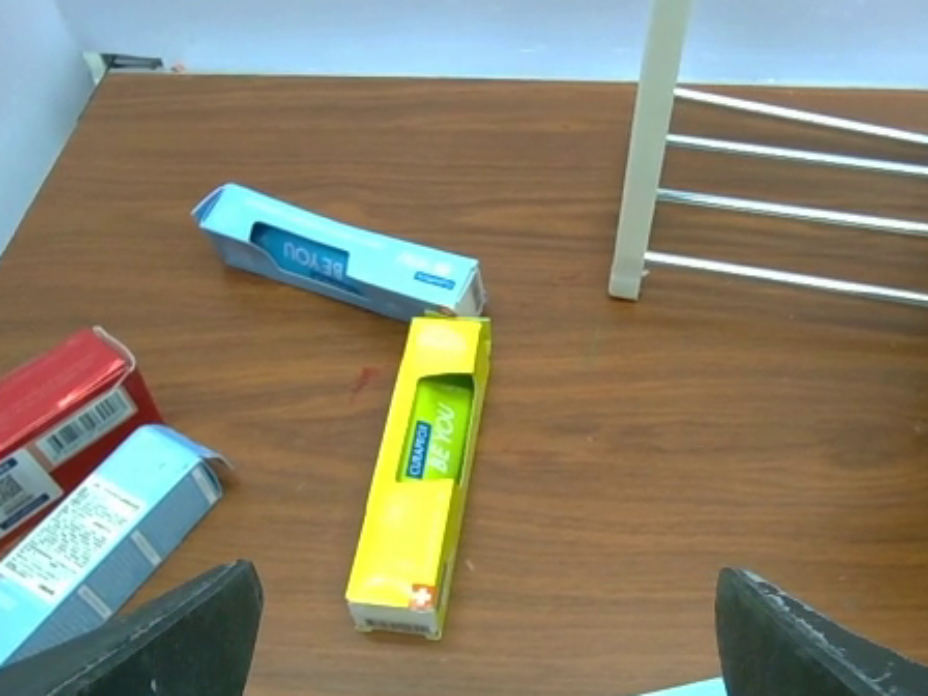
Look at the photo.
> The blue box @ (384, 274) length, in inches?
around 6.8 in
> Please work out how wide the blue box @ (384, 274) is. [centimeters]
It's about 4.2 cm across.
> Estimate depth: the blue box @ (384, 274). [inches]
Approximately 16.8 in.
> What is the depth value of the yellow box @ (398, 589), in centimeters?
Close to 32.7 cm.
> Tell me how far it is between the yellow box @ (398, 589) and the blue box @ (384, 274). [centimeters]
18.1 cm
